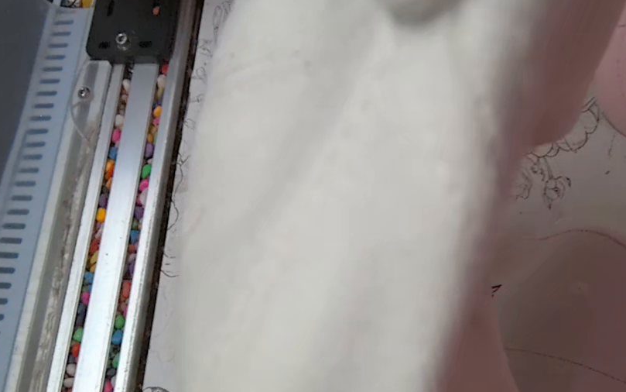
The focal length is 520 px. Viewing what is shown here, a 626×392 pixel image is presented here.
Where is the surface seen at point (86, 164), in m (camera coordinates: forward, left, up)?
(0.410, 0.176, 0.020)

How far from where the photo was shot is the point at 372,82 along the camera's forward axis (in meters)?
0.065

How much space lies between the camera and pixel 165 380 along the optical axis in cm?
33.8

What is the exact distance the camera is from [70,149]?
417mm

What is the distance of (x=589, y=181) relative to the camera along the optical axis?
361mm

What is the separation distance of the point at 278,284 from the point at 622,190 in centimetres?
35.9

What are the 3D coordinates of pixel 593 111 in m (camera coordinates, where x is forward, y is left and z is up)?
(0.382, -0.199, 0.054)

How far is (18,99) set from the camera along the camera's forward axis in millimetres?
443

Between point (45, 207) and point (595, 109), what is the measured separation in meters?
0.411

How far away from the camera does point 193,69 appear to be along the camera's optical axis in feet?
1.481

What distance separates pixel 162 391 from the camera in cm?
33.6

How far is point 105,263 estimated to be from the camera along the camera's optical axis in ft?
1.240

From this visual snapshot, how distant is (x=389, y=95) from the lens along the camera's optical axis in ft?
0.205

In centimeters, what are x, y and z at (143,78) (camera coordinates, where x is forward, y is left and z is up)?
(44.0, 13.8, 8.6)
